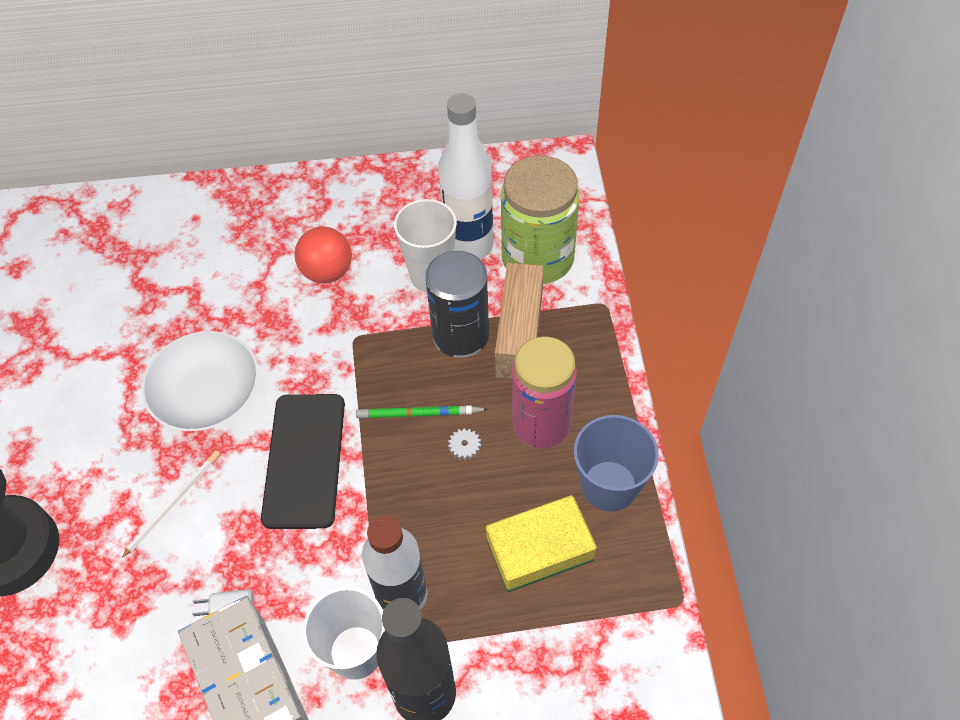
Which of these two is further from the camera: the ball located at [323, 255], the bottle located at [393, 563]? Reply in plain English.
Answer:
In this photo, of the ball located at [323, 255] and the bottle located at [393, 563], the more distant one is the ball.
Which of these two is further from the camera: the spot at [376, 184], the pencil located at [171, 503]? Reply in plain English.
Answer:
In this photo, of the spot at [376, 184] and the pencil located at [171, 503], the more distant one is the spot at [376, 184].
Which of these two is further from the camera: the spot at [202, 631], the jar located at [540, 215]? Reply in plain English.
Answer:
In this photo, of the spot at [202, 631] and the jar located at [540, 215], the more distant one is the jar located at [540, 215].
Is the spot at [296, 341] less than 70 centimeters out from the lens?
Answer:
nope
